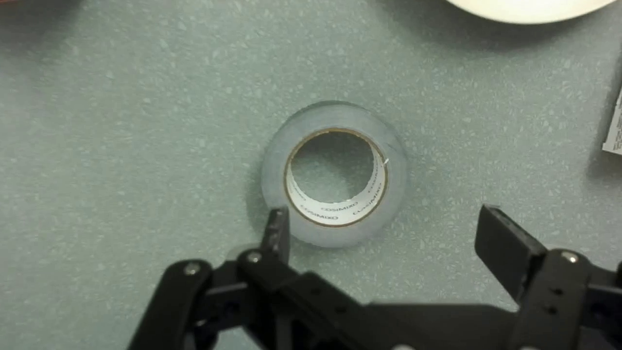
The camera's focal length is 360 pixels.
(1) Depth of the surface at (x=155, y=78) from the viewer?
Solution: 313 mm.
(2) I'd like the distance from the camera to the surface at (x=389, y=200).
Solution: 286 mm.
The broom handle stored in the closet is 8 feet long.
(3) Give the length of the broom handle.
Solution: The broom handle is 8 feet long.
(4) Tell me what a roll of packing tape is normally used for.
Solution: Sealing boxes and packages
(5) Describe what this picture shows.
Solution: A roll of clear tape lies on a speckled gray-green surface, with black gripper fingers at the bottom and parts of other objects at the edges.
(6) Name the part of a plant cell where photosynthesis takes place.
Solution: Photosynthesis takes place in the chloroplasts.
(7) Quick one: depth of the tape seen at (x=395, y=170)?
Solution: 281 mm.
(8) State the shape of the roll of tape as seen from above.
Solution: It is ring-shaped, with a round hole in the middle.
